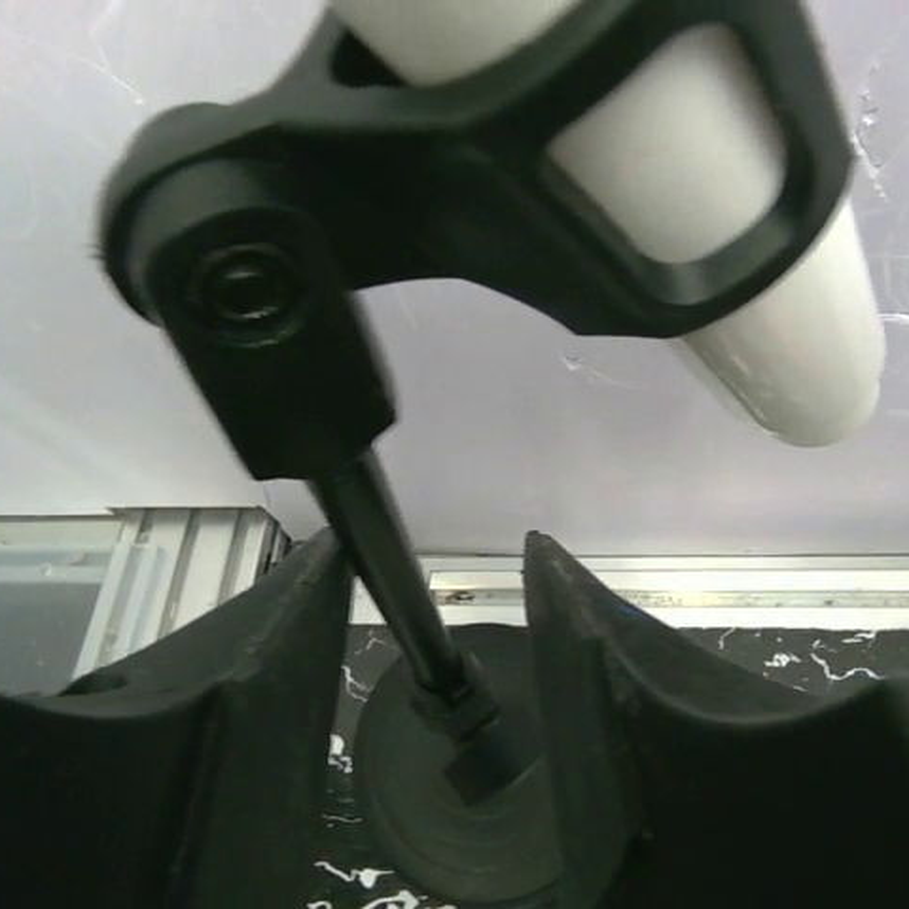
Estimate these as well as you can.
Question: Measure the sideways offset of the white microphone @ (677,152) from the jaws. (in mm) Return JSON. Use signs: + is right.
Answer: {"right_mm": 21}

